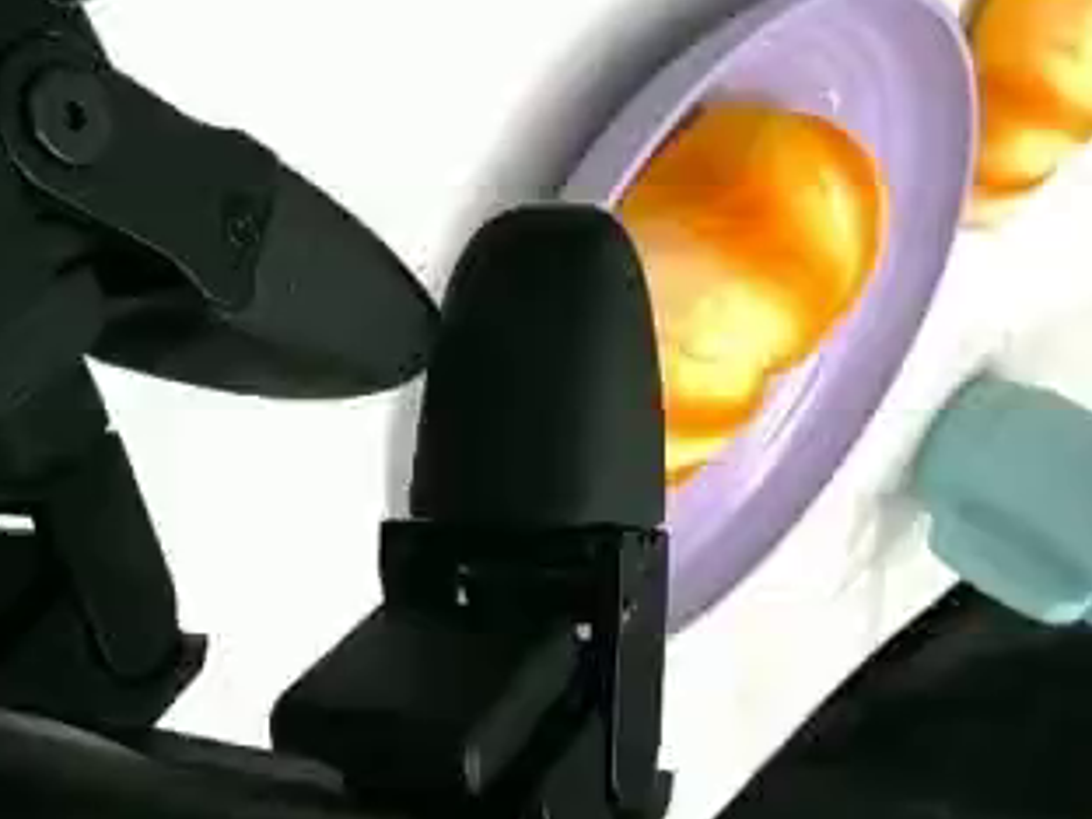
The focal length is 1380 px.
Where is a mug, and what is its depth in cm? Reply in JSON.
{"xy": [1051, 505], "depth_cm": 52.7}
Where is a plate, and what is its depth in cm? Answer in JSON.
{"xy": [911, 50], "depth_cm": 35.5}
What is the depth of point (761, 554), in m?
0.43
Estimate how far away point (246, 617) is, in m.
0.31
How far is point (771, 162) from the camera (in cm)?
31.0
